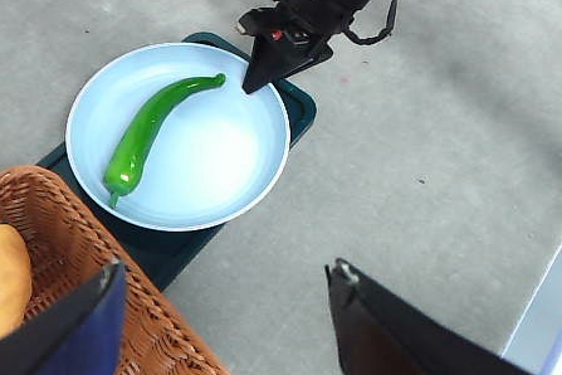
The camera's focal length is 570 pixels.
### Determine the left-right offset of the blue plate near x=220, y=178 from the fingertips.
It comes to 0.4 inches to the left.

### So how far away from us is the pepper near x=147, y=126 in this picture?
That's 20.5 inches.

### Would you need to slide right to line up with the pepper near x=147, y=126? Answer yes or no.
no

### Distance from the jaw tips to the blue plate near x=220, y=178 along the approach axis?
Estimated 14.8 inches.

